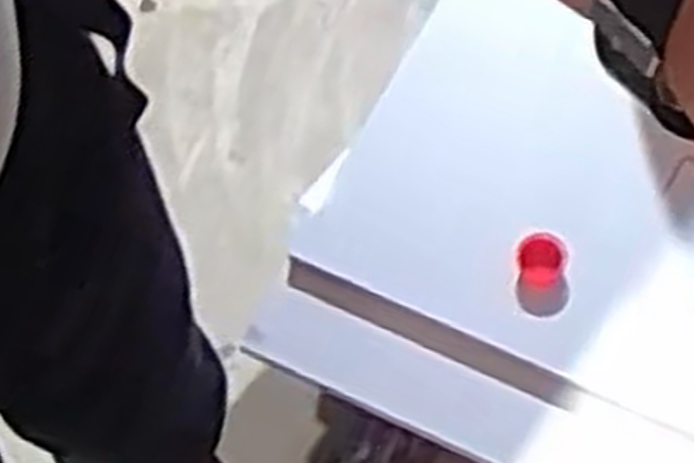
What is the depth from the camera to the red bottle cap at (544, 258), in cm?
120.6
